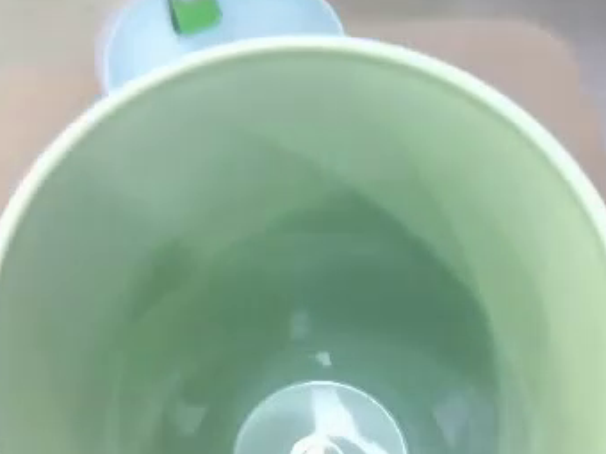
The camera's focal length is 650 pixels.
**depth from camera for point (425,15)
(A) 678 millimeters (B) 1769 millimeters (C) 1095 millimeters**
(B) 1769 millimeters

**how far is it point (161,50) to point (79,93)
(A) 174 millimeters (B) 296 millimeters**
(B) 296 millimeters

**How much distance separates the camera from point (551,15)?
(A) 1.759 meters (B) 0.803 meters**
(A) 1.759 meters

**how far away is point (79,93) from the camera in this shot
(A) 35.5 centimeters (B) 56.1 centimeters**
(B) 56.1 centimeters

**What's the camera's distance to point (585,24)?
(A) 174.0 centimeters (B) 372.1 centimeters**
(A) 174.0 centimeters

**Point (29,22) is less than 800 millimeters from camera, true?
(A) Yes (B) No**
(B) No

